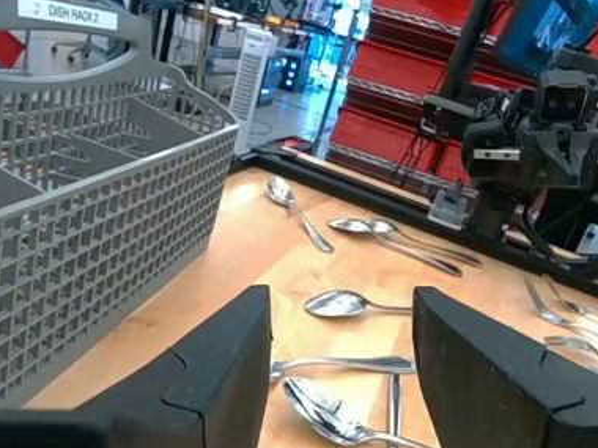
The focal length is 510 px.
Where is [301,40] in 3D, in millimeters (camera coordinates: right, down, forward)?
(23, -1710, 4724)

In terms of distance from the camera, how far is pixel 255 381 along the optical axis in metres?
0.083

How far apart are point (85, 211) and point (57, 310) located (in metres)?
0.058

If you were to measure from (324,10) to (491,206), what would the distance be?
14.275ft

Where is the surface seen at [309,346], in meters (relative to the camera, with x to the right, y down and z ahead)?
(0.008, 0.099, 0.414)

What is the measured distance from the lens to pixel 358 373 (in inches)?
15.75

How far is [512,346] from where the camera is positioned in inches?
2.97

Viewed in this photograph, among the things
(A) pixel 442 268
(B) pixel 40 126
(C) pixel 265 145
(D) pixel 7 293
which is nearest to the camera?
(D) pixel 7 293

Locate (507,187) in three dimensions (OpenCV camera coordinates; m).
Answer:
(0.291, -0.050, 0.708)

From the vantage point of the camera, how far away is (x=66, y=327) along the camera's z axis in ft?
0.999

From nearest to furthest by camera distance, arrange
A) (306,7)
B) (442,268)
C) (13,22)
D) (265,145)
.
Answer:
(13,22) < (442,268) < (265,145) < (306,7)

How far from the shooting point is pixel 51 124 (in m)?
0.368

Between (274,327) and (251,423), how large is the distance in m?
0.349

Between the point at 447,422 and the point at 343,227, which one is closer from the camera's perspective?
the point at 447,422

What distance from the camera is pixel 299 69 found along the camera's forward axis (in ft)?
15.770

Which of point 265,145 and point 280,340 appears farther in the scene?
point 265,145

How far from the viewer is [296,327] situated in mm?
435

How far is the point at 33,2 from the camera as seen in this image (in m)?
0.316

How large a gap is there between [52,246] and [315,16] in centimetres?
478.6

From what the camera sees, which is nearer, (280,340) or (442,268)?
(280,340)

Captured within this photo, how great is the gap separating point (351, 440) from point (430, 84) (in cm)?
239.5

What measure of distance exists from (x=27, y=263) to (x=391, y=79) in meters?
2.493

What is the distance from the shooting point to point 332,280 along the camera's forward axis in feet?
1.746
